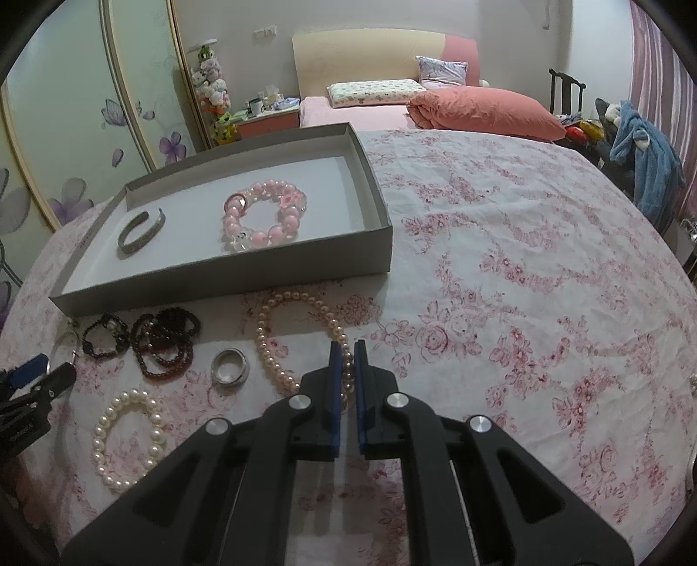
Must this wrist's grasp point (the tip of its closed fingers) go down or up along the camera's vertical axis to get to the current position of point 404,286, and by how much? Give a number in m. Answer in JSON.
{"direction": "up", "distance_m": 0.035}

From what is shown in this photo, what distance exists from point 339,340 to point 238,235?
11.0 centimetres

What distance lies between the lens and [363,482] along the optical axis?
9.1 centimetres

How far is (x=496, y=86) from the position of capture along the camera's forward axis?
1.648 meters

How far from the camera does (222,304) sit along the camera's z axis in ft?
0.520

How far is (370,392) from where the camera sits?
8.0cm

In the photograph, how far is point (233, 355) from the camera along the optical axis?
134mm

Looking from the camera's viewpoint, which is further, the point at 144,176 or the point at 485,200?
the point at 144,176

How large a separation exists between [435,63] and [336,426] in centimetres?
229.3

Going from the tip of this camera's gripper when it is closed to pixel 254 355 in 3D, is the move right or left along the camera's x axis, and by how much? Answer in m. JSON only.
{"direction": "left", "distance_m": 0.051}

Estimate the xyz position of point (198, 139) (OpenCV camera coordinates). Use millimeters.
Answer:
(-1233, -1196, 1726)

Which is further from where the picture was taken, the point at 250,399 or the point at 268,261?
the point at 268,261

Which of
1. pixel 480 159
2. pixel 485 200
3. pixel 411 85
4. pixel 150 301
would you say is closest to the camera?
pixel 150 301

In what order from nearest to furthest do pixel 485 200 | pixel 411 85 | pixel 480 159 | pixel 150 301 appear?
pixel 150 301 → pixel 485 200 → pixel 480 159 → pixel 411 85

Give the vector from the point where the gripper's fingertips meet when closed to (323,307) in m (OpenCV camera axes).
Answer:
(-0.015, -0.024, 0.020)

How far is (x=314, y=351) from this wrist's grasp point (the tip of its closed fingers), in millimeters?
19

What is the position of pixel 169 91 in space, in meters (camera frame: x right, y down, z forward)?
(-1.262, -1.363, 1.196)

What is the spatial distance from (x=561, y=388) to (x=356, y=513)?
12.0 cm

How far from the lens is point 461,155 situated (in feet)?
0.891

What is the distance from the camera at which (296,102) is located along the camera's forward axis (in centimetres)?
159.3

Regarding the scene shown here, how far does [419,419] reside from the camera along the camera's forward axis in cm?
6.4

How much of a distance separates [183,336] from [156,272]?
43 millimetres

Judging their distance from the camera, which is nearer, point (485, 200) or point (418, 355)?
point (418, 355)

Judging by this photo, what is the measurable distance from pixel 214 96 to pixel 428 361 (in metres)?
2.187

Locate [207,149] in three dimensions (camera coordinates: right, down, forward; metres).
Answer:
(-1.194, -1.149, 1.840)

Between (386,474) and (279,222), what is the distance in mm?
184

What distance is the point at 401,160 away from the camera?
264 mm
